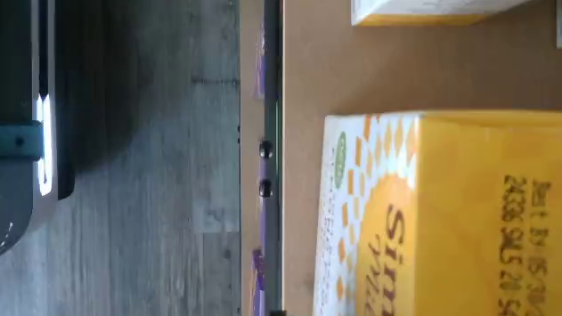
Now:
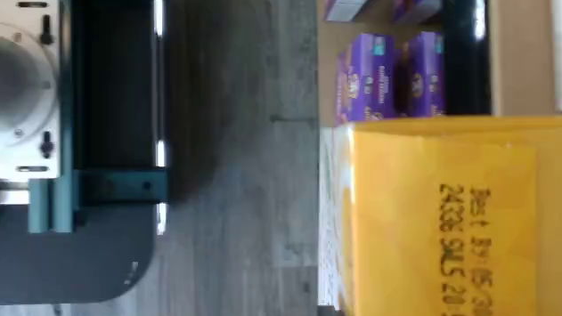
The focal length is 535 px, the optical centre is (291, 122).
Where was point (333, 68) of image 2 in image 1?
[255, 25]
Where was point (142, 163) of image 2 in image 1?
[19, 117]
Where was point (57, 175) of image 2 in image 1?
out of view
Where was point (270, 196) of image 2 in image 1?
[190, 160]
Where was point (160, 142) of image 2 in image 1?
[46, 97]
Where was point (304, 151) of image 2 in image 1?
[227, 114]
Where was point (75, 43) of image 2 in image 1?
out of view
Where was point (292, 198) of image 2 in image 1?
[214, 162]
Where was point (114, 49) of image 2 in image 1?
out of view
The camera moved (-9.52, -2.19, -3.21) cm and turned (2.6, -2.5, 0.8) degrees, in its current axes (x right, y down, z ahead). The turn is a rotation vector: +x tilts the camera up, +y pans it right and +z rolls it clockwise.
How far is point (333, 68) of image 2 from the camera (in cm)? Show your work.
Match in image 1: (255, 25)
Lens distortion: small
Corrected for the turn = (255, 25) rotated by (-2.6, 2.5, -0.8) degrees = (277, 50)
Parallax in x = 277 - 333 = -56 px
Pixels from centre = 277 - 291 = -14 px
Depth = (focal length · move right - pixels from centre · move ahead) / parallax = (535 · (-9.52) - (-14) · (-3.21)) / (-56) = (-5093.2 - 44.94) / (-56) = -5138.14 / (-56) = 91.8 cm
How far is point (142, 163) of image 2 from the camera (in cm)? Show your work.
Match in image 1: (19, 117)
Lens distortion: small
Corrected for the turn = (19, 117) rotated by (-2.6, 2.5, -0.8) degrees = (48, 145)
Parallax in x = 48 - 142 = -94 px
Pixels from centre = 48 - 291 = -243 px
Depth = (focal length · move right - pixels from centre · move ahead) / parallax = (535 · (-9.52) - (-243) · (-3.21)) / (-94) = (-5093.2 - 780.03) / (-94) = -5873.23 / (-94) = 62.5 cm
